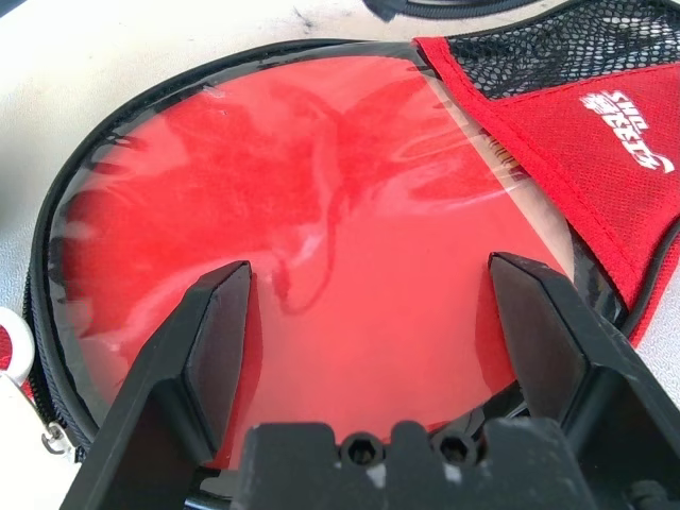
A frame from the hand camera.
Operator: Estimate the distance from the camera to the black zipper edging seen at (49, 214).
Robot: 14 cm
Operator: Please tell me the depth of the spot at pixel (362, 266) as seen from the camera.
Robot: 13 cm
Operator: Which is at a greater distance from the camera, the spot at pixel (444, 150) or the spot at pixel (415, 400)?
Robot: the spot at pixel (444, 150)
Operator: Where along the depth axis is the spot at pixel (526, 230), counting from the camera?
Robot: 14 cm
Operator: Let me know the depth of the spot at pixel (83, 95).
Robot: 18 cm
